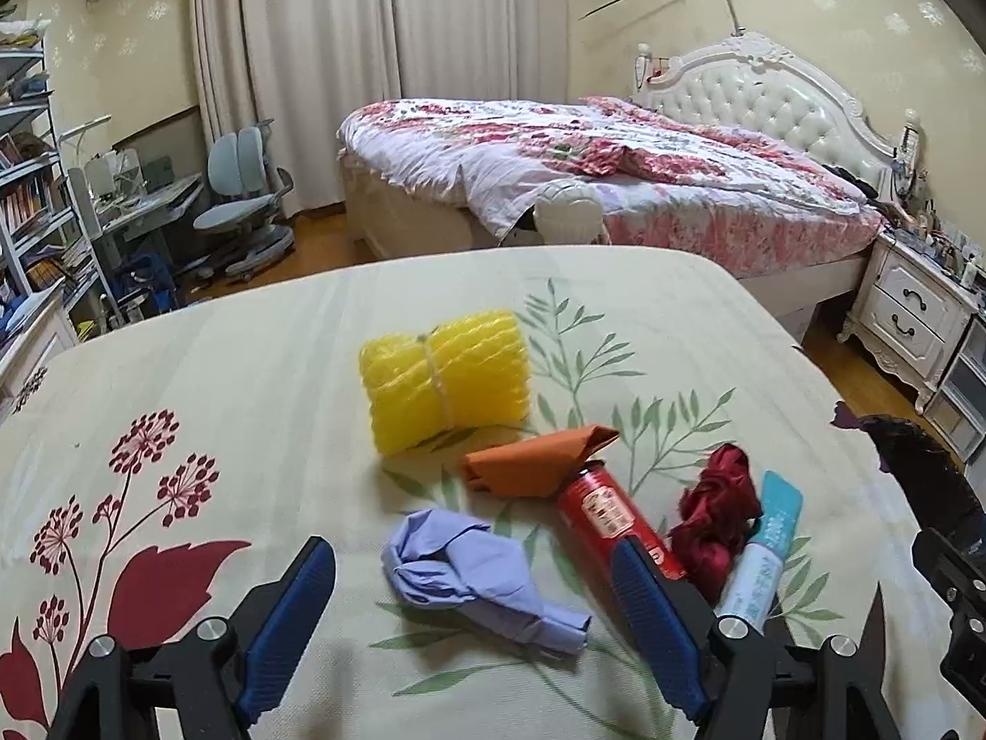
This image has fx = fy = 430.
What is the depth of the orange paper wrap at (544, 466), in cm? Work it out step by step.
Physical size ≈ 2.3 cm
Endpoints: (537, 436), (552, 497)
Size in the image = √((552 - 537)² + (497 - 436)²) = 63 px
Distance from the camera = focal length · physical size / size in the image = 430 · 2.3 / 63 = 15.7 cm
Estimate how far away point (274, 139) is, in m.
1.893
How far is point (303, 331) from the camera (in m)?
0.259
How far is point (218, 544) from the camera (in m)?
0.151
